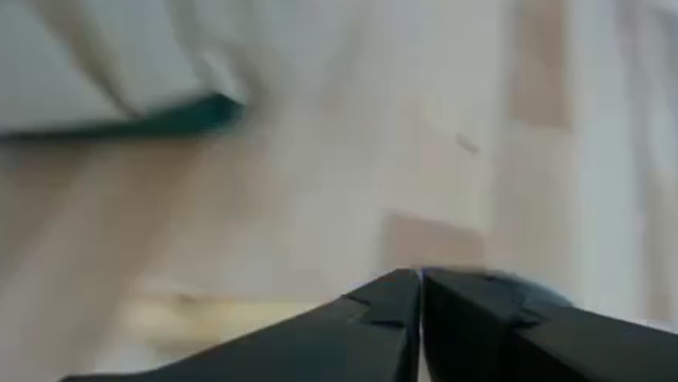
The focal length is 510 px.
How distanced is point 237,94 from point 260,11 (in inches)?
2.70

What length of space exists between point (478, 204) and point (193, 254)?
12.9cm

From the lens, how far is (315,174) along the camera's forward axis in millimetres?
239

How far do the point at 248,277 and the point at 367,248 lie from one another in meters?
0.051

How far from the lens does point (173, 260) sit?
21.1cm

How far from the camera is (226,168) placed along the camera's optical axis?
0.782 feet

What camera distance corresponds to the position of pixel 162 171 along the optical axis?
23.5 cm

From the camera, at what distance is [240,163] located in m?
0.240

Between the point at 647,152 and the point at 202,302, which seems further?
the point at 647,152

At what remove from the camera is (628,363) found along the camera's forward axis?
46 millimetres

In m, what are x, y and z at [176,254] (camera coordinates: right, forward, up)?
(-0.066, 0.212, -0.026)

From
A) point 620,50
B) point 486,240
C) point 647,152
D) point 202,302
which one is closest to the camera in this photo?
point 202,302

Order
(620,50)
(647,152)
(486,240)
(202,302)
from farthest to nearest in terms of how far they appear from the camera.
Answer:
(620,50)
(647,152)
(486,240)
(202,302)

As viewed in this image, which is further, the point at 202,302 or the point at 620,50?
the point at 620,50

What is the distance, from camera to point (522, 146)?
0.849ft

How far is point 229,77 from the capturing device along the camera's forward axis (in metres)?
0.270

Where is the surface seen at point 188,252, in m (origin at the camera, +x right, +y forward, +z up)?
(-0.062, 0.213, -0.026)

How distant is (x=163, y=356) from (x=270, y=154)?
101mm

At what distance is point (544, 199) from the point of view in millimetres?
241

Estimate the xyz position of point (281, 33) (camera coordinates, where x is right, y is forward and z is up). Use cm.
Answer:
(-3.2, 29.3, 8.9)

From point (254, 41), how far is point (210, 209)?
0.111m

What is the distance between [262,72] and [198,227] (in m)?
0.097

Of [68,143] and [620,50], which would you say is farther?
[620,50]
